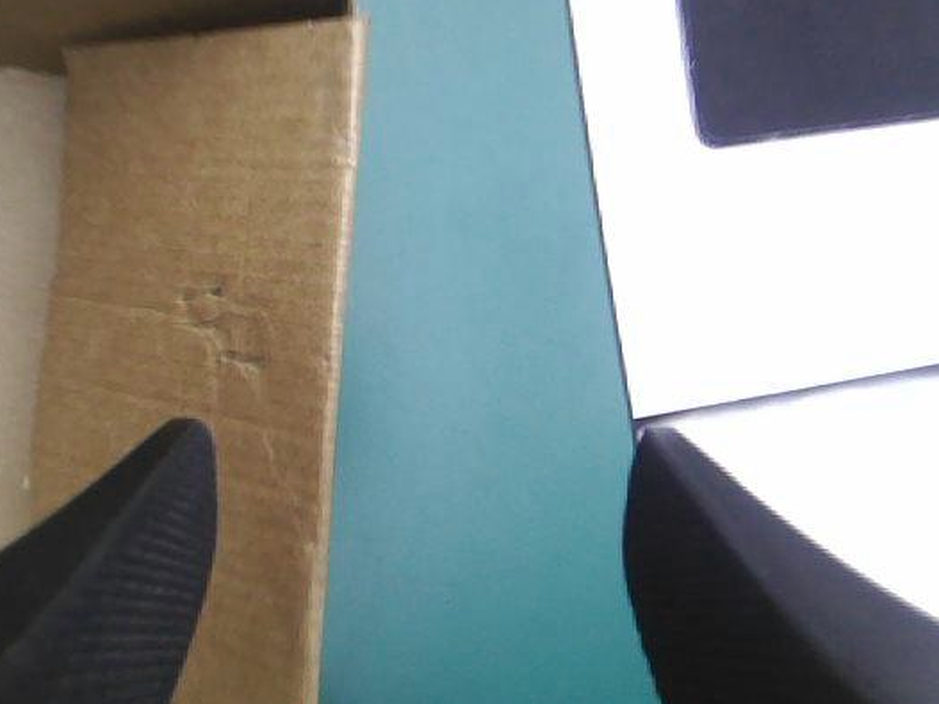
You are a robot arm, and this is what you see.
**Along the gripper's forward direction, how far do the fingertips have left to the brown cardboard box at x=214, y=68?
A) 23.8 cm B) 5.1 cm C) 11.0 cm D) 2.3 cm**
C)

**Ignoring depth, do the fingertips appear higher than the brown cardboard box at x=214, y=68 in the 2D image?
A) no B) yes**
A)

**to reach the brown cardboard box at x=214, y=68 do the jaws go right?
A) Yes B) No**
B)

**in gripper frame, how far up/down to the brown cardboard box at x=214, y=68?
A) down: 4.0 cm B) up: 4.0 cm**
B)

